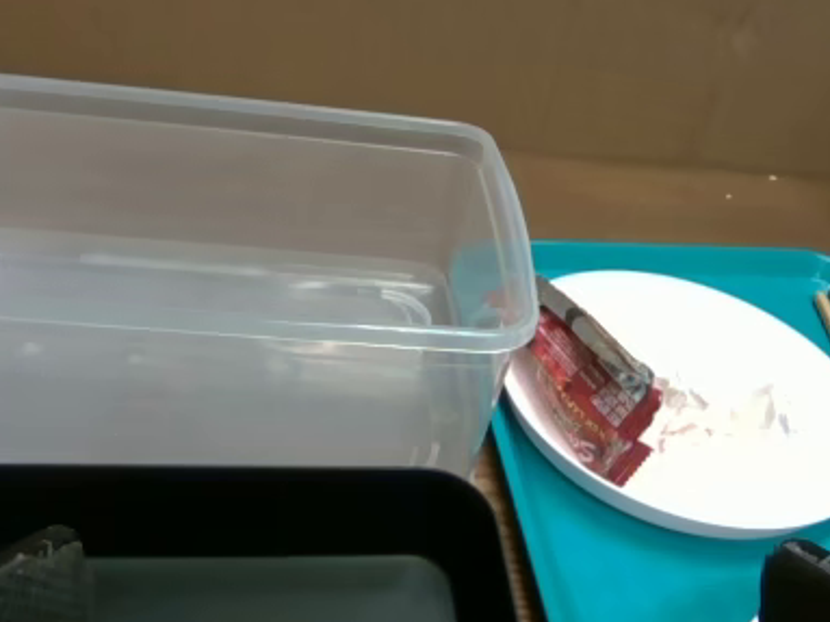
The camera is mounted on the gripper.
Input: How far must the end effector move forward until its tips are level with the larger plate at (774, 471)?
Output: 0.191m.
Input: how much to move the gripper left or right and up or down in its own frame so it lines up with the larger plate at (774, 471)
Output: Right by 0.161m; down by 0.134m.
